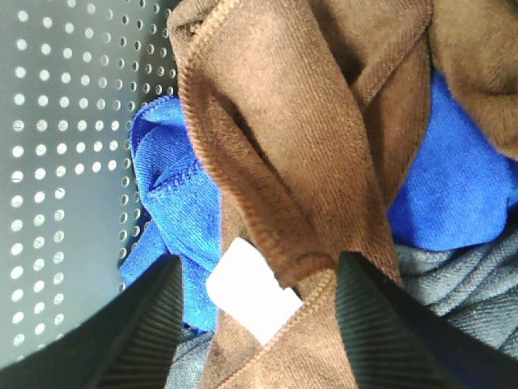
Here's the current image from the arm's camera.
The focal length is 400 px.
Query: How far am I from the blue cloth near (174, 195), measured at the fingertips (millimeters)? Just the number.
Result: 83
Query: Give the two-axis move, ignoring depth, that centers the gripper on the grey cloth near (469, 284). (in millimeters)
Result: 88 to the right, then 28 down
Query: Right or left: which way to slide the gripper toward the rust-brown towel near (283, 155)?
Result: right
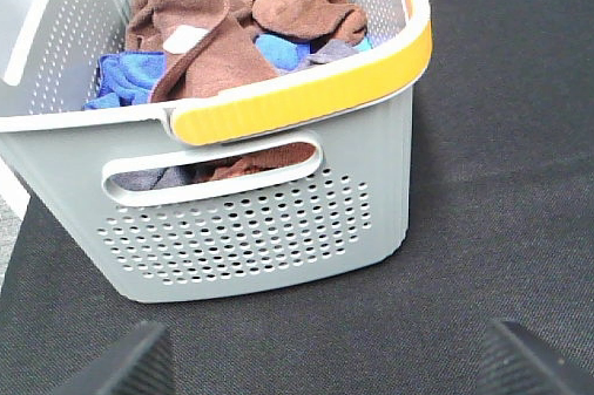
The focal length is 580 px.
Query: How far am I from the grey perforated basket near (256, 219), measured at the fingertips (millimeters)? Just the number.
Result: 232
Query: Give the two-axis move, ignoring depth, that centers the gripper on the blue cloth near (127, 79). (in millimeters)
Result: 160 to the left, then 2 up
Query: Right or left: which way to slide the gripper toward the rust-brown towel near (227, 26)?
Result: left
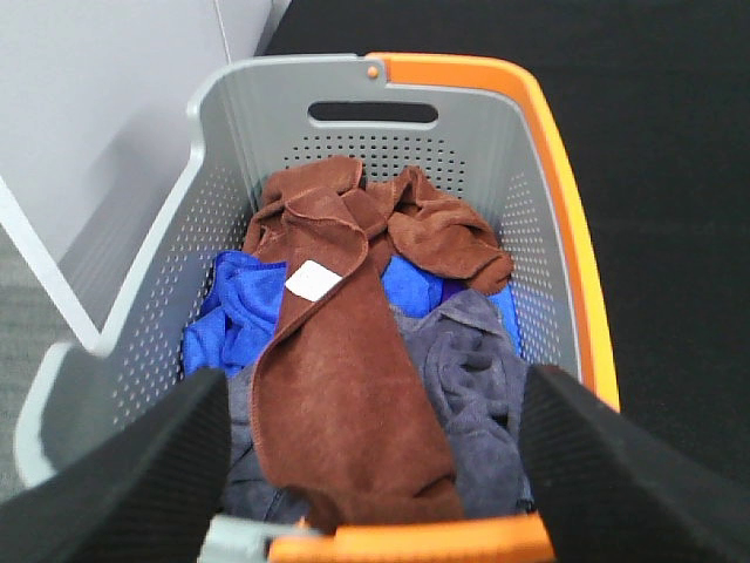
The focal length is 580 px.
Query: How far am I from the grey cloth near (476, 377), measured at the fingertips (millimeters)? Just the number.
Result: 284
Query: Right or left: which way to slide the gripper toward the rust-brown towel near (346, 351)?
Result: left
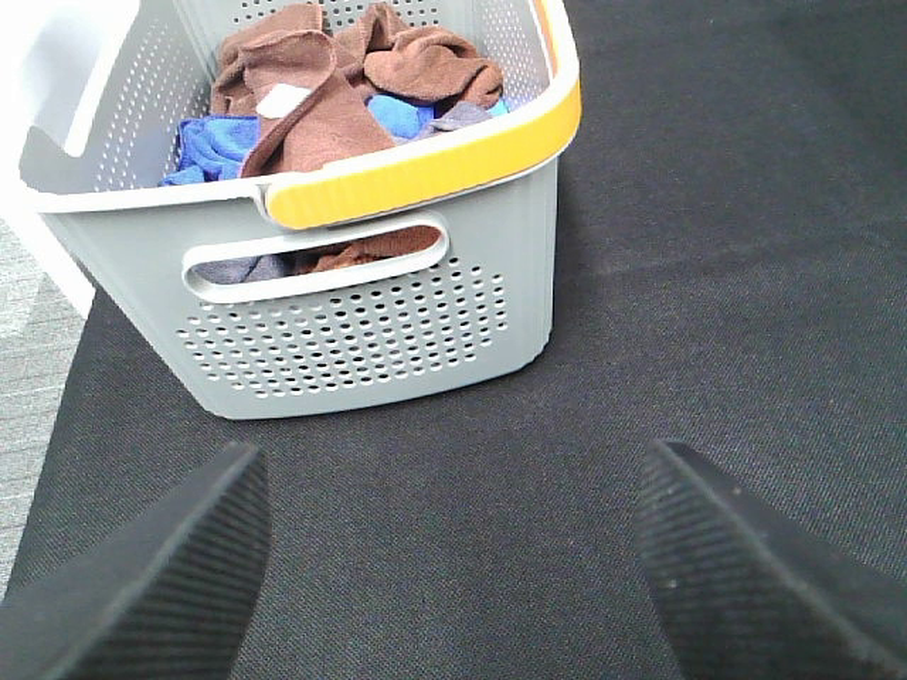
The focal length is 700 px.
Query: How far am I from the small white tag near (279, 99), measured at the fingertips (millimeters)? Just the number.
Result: 401
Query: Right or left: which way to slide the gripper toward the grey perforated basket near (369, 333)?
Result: left
